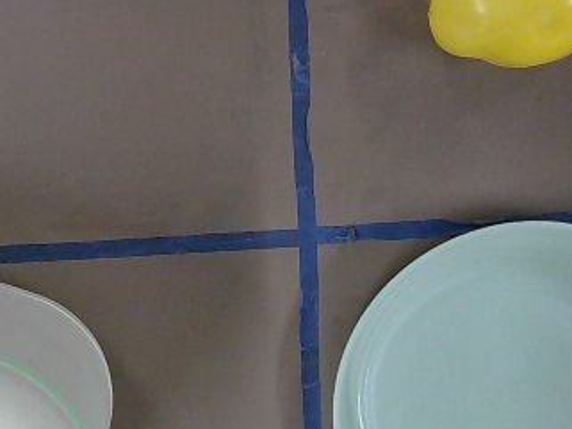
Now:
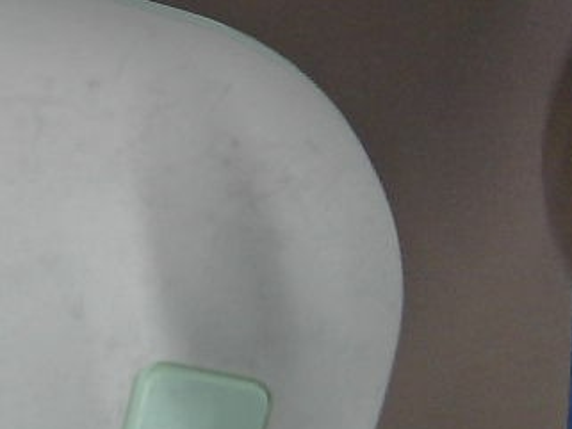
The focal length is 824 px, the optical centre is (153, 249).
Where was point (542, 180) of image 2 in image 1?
[278, 402]
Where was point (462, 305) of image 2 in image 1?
out of view
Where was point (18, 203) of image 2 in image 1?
out of view
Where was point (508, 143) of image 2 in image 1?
[253, 376]
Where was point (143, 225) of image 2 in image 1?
out of view
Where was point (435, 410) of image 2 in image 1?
out of view
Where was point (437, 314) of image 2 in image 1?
out of view
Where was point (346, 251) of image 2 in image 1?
out of view
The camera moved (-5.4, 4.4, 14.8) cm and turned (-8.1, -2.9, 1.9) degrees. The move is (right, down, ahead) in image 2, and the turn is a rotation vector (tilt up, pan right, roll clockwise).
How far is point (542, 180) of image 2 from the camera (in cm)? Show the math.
Same point in image 1: (278, 402)
Lens distortion: small
Corrected for the turn = (278, 402) rotated by (8.1, 2.9, -1.9) degrees = (322, 280)
Parallax in x = 322 - 542 = -220 px
Pixels from centre = 322 - 153 = 169 px
Depth = (focal length * move right - pixels from centre * move ahead) / parallax = (824 * (-5.4) - 169 * 14.8) / (-220) = (-4449.6 - 2501.2) / (-220) = -6950.8 / (-220) = 31.6 cm
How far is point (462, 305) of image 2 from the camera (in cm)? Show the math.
Same point in image 1: out of view, so can't triangulate
Depth: about 33.4 cm
